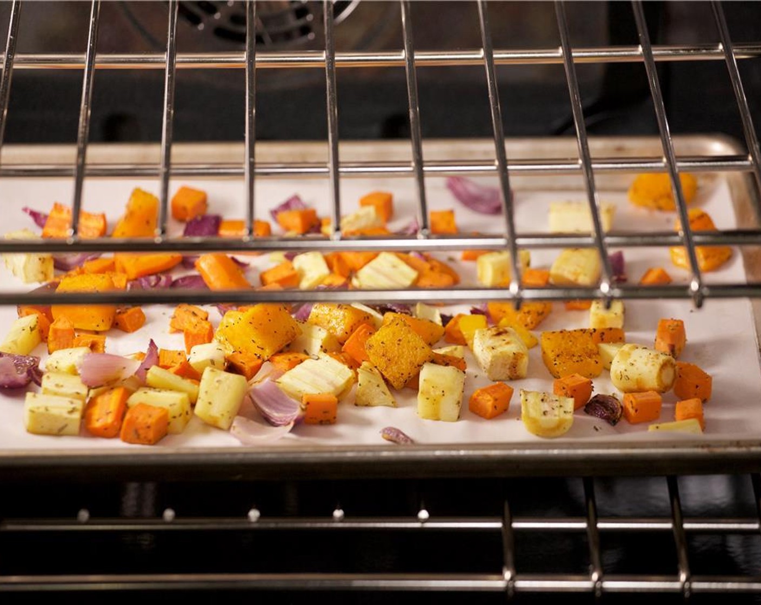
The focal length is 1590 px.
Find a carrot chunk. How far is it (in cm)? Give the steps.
Location: (221, 273)
Edge pixels: (196, 260), (249, 287)
Size in pixels = √((249 − 196)² + (287 − 260)²) = 59 px
Actual size ≈ 3.2 cm
Depth = focal length × actual size ÷ size in pixels = 1590 × 3.2 ÷ 59 = 86.2 cm
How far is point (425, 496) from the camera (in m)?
0.79
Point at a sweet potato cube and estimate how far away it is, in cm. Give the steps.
Location: (258, 330)
Edge pixels: (214, 335), (298, 325)
Size in pixels = √((298 − 214)² + (335 − 325)²) = 85 px
Actual size ≈ 4.2 cm
Depth = focal length × actual size ÷ size in pixels = 1590 × 4.2 ÷ 85 = 78.6 cm
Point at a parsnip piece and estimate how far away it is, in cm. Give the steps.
Location: (642, 370)
Edge pixels: (610, 367), (676, 373)
Size in pixels = √((676 − 610)² + (373 − 367)²) = 66 px
Actual size ≈ 3.3 cm
Depth = focal length × actual size ÷ size in pixels = 1590 × 3.3 ÷ 66 = 79.5 cm
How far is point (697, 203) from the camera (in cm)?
92.4
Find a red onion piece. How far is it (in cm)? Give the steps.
Location: (105, 368)
Edge pixels: (79, 370), (139, 365)
Size in pixels = √((139 − 79)² + (370 − 365)²) = 60 px
Actual size ≈ 3.0 cm
Depth = focal length × actual size ÷ size in pixels = 1590 × 3.0 ÷ 60 = 79.5 cm
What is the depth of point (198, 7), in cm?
95.6
